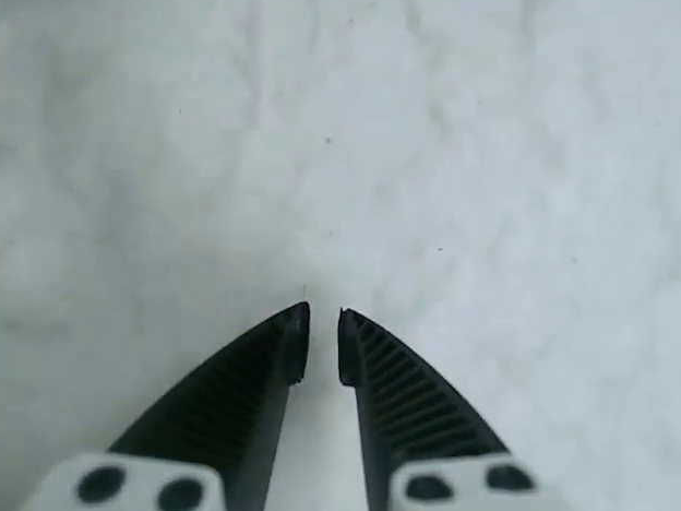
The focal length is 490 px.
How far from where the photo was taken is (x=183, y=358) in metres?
0.152

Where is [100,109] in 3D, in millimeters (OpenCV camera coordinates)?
(-70, -42, 145)

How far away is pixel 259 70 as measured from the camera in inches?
6.04

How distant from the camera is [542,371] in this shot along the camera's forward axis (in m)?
0.151

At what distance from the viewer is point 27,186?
0.142 meters

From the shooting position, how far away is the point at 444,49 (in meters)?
0.156

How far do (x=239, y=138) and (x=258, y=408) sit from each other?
0.281 feet

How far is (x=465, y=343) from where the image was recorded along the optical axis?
5.92 inches

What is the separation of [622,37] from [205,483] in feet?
0.570

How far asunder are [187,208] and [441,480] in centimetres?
11.0

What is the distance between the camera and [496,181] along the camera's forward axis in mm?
154

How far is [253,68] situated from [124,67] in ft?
0.126

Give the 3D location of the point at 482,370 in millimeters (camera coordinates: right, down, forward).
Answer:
(44, 35, 150)

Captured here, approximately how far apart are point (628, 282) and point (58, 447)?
0.596 feet

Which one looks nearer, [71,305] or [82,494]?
[82,494]

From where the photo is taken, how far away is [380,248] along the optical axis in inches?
5.99

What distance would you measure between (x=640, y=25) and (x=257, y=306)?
153 mm

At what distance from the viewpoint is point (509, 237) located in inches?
6.03

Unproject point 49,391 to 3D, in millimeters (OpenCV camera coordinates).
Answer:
(-87, 41, 149)

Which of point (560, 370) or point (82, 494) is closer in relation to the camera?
point (82, 494)

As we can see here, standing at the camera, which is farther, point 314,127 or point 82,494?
point 314,127
